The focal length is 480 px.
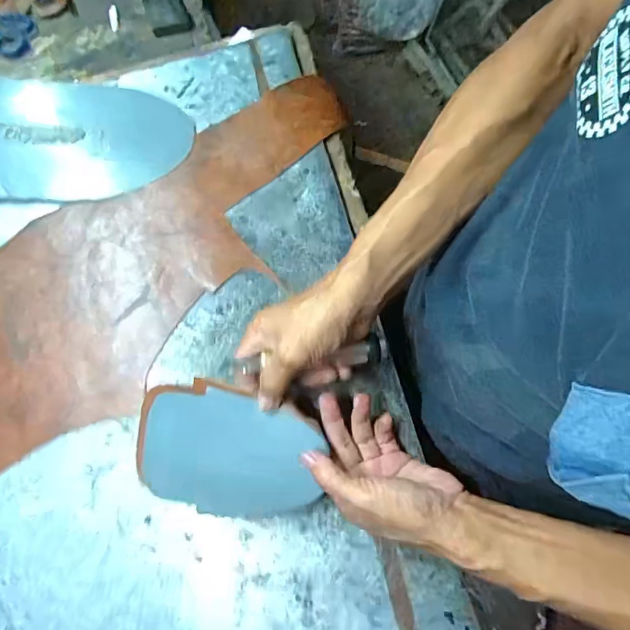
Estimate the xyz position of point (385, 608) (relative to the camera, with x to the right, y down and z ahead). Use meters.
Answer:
(0.055, 0.234, 0.400)

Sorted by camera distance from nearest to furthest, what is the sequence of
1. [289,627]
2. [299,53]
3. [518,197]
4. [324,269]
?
1. [518,197]
2. [289,627]
3. [324,269]
4. [299,53]

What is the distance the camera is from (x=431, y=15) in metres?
1.61

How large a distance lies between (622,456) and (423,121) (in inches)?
68.02

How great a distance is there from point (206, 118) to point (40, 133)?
193mm

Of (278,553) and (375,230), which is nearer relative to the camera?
(375,230)

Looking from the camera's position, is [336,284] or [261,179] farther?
[261,179]

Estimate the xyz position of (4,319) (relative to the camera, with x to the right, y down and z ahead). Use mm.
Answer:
(-320, 4, 478)

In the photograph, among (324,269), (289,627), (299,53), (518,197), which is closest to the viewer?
(518,197)

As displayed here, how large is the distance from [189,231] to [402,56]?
1523 millimetres

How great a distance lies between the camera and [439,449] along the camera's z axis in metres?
0.45

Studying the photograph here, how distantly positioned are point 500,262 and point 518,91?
0.382 feet

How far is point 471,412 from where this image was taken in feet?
1.28

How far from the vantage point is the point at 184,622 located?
0.40 metres

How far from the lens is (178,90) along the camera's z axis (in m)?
0.57

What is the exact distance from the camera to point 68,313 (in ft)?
1.57

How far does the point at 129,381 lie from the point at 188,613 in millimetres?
203

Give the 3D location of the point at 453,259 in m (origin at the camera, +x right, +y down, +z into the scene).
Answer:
(0.107, -0.044, 0.380)

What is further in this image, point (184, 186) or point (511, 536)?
point (184, 186)

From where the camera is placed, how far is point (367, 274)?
36.0 centimetres

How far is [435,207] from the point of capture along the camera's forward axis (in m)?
0.36

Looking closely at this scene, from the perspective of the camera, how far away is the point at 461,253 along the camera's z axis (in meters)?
0.37

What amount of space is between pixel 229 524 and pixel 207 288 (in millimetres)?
223
